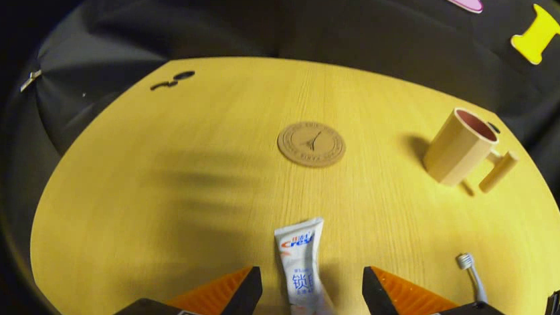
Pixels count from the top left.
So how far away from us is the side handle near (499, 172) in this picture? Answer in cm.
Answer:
Maybe 17.8 centimetres.
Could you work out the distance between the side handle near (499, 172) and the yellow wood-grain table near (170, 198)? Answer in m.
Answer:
Approximately 0.429 metres.
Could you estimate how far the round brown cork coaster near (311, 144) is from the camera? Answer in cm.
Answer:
28.7 centimetres, roughly.
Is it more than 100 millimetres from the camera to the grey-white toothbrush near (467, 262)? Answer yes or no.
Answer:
yes
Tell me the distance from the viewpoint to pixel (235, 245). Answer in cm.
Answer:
It's 18.7 centimetres away.
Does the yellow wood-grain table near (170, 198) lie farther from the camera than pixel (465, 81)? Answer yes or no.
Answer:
no
